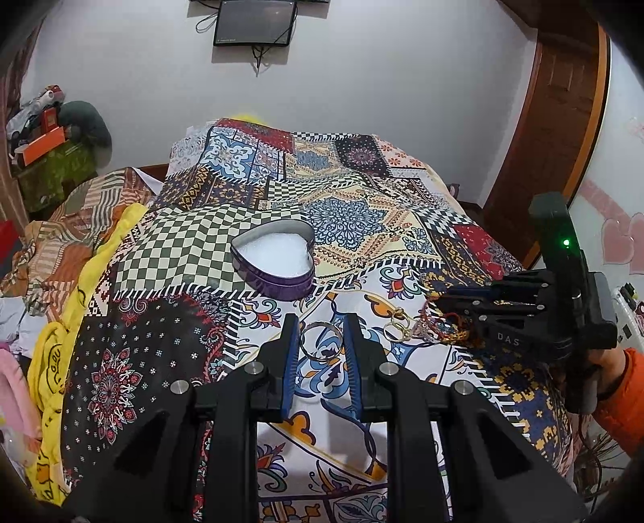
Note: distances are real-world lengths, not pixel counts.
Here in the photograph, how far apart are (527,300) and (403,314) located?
4.91 inches

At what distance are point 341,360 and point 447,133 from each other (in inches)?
74.11

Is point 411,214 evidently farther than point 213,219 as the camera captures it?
Yes

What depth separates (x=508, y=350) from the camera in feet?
0.432

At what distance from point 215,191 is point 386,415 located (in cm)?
48.1

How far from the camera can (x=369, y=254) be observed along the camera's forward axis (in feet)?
0.990

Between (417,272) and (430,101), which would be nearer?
(417,272)

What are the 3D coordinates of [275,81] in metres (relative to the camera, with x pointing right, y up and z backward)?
(-0.262, 0.978, -1.089)

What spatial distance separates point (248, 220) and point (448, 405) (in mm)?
335

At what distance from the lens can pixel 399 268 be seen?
257 millimetres

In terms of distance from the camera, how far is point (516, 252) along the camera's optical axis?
153.9cm

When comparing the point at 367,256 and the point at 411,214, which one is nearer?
the point at 367,256

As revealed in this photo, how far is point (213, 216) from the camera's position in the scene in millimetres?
334

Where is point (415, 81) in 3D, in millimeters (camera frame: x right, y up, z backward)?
(590, 1129, -1193)

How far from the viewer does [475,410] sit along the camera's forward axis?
0.053 m

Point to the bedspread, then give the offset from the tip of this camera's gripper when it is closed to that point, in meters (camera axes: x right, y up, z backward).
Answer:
[345, 217], offset (0.035, 0.098, -0.240)

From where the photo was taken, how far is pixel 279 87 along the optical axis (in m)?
1.118

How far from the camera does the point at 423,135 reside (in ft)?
4.863

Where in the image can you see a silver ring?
(320,341)
